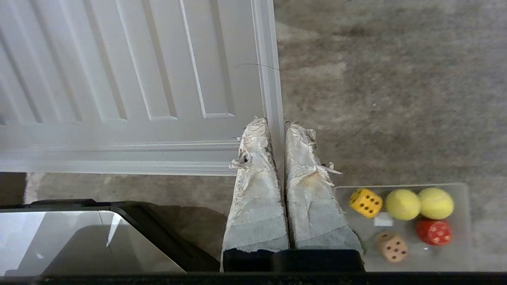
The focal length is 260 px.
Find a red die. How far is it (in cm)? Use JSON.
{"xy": [434, 231], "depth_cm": 53.5}
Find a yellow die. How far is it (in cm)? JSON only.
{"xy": [365, 202], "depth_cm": 54.4}
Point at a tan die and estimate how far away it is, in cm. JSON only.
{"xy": [392, 247], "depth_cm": 53.8}
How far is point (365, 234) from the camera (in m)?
0.589
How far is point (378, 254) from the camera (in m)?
0.560
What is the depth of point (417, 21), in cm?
61.7
